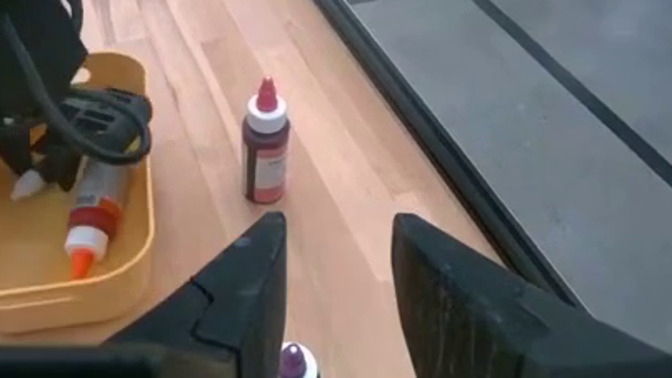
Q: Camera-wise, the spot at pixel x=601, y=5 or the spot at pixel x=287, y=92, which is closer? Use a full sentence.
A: Measured from the camera, the closer of the spot at pixel x=601, y=5 and the spot at pixel x=287, y=92 is the spot at pixel x=287, y=92.
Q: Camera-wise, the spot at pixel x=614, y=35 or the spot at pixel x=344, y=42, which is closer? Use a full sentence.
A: Measured from the camera, the closer of the spot at pixel x=614, y=35 and the spot at pixel x=344, y=42 is the spot at pixel x=344, y=42.
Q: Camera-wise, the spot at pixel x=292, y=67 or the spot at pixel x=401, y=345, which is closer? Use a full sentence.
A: Measured from the camera, the closer of the spot at pixel x=292, y=67 and the spot at pixel x=401, y=345 is the spot at pixel x=401, y=345.
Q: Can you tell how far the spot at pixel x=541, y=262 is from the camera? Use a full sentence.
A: The range from the camera to the spot at pixel x=541, y=262 is 42.2 cm.
